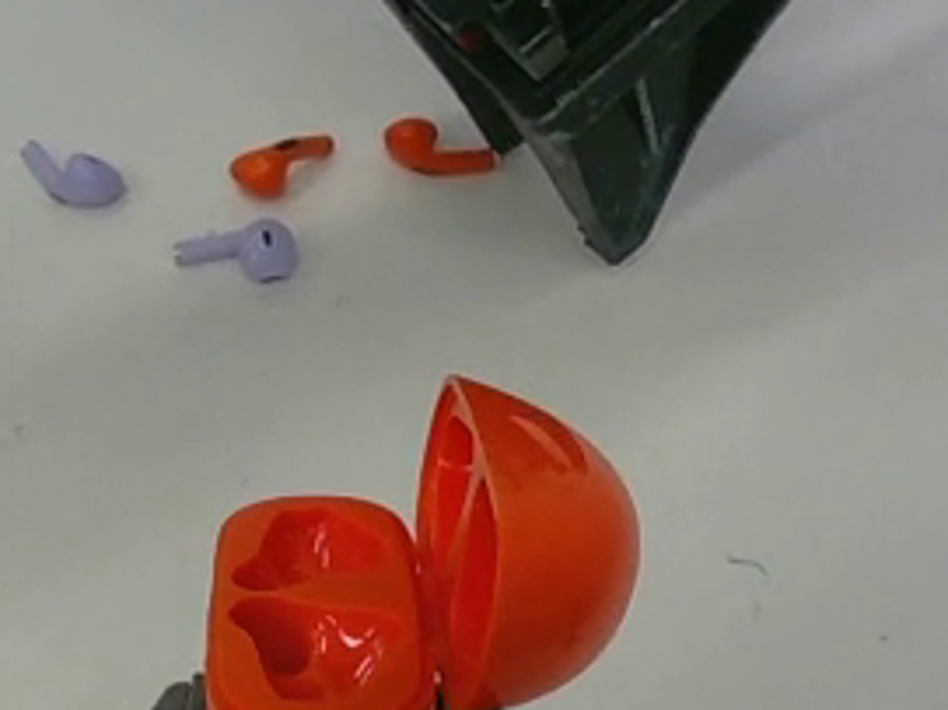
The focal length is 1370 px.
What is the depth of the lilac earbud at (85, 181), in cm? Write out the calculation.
Actual span ≈ 2.8 cm
Edges: (28, 168), (124, 190)
Span in pixels = √((124 - 28)² + (190 - 168)²) = 98 px
Depth = focal length · actual span / span in pixels = 1370 · 2.8 / 98 = 39.1 cm
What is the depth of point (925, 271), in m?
0.371
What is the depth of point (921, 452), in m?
0.337
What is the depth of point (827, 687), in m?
0.302
